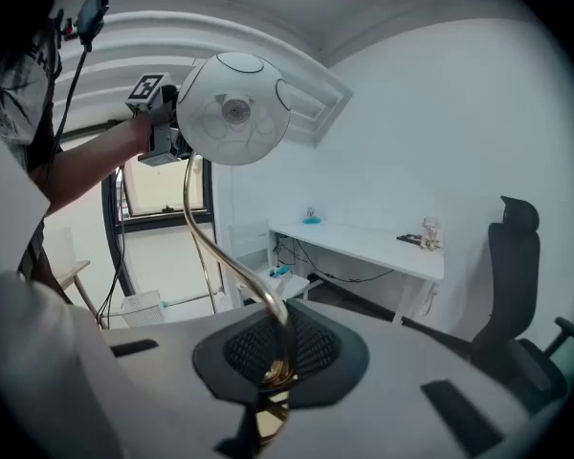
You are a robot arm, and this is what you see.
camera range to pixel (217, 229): 106.4cm
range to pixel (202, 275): 126.3cm
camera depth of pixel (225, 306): 113.7cm
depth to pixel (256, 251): 108.5cm
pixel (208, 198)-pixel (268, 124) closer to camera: Pixel (268, 124)
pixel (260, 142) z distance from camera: 28.2cm
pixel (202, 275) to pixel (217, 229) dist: 57.7cm
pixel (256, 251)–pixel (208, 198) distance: 66.4cm
